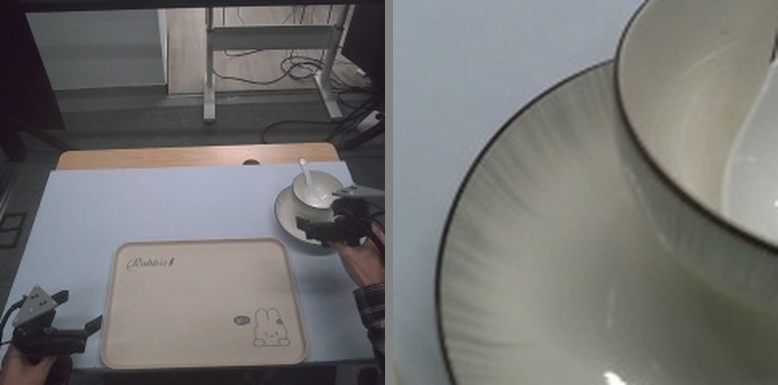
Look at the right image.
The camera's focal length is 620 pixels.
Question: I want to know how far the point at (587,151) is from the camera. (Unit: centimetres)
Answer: 22.2

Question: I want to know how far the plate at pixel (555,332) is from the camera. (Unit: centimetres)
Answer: 19.0

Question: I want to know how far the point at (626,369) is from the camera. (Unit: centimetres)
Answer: 18.5

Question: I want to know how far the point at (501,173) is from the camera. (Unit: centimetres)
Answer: 20.3

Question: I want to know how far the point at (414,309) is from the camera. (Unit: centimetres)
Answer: 20.2

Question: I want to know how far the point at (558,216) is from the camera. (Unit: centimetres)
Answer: 21.2

